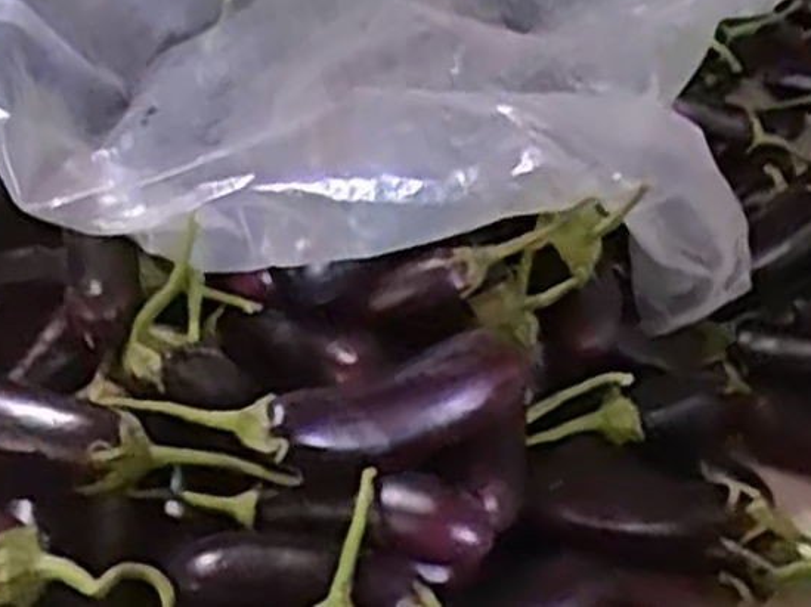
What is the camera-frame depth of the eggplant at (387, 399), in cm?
76.4
